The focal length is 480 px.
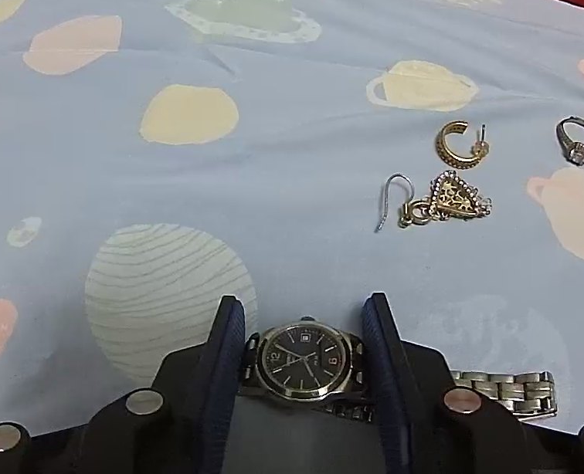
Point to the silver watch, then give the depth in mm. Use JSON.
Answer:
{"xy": [301, 360], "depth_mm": 112}

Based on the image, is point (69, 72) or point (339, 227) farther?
point (69, 72)

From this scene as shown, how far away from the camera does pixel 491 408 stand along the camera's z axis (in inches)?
3.02

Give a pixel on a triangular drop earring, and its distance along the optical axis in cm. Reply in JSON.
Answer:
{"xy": [446, 201], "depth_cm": 14.3}

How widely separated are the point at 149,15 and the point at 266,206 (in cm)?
11.6

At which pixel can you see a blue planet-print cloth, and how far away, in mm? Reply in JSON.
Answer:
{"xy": [73, 139], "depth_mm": 156}

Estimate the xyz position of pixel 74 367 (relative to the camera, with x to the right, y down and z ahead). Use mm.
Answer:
(-58, 36, 117)

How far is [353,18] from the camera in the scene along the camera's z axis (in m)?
0.189

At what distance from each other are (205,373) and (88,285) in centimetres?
5.6

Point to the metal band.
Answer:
(505,391)

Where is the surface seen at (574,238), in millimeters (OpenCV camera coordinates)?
(91, 2, 136)

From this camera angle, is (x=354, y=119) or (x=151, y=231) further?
(x=354, y=119)

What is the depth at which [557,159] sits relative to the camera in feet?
0.499

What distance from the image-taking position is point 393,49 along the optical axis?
0.587 ft

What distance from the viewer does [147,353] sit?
0.120 metres

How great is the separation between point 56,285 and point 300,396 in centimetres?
7.7

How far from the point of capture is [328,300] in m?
0.128

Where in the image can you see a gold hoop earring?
(458,142)

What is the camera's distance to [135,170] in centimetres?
14.9

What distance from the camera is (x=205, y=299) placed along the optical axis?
0.128 metres

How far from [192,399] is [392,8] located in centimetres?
18.2
